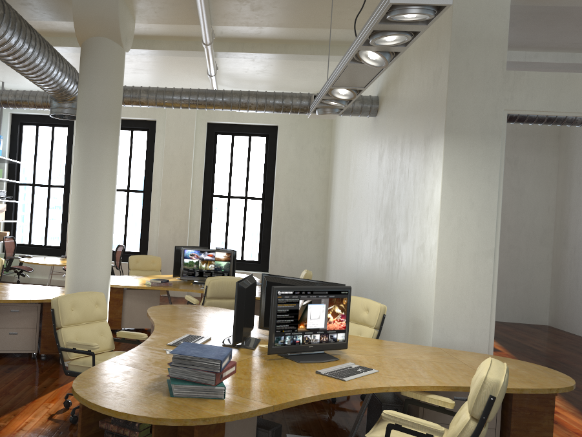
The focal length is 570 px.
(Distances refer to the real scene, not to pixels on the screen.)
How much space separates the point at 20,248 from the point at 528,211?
36.9 ft

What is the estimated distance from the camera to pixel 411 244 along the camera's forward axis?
697cm

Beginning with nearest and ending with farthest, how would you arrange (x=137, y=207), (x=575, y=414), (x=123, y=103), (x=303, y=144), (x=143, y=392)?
(x=143, y=392), (x=575, y=414), (x=123, y=103), (x=303, y=144), (x=137, y=207)

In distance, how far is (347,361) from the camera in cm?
459

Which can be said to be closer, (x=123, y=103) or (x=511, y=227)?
(x=123, y=103)

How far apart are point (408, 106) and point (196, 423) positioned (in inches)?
216

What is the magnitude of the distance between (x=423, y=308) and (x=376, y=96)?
3.79 m

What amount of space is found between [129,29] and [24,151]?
12828 millimetres

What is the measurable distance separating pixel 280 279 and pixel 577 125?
20.2 feet

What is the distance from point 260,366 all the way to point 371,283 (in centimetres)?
479

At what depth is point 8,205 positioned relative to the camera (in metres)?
12.5

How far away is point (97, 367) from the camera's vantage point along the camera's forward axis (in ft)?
11.7

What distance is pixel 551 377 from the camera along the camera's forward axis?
4.80 metres

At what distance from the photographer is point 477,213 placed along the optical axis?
244 inches

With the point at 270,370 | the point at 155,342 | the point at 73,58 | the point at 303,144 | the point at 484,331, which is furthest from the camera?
the point at 303,144

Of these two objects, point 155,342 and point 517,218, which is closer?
point 155,342

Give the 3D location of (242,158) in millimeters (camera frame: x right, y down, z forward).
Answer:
(-1724, -2139, 20599)

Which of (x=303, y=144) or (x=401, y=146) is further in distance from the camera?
(x=303, y=144)

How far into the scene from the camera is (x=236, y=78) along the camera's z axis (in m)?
10.8

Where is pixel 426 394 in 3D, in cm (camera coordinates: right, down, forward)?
(88, 118, 413)

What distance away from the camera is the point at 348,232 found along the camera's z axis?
10554mm

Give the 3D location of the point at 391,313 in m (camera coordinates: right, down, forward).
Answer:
(1.22, 1.19, 7.58)

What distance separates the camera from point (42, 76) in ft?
21.4
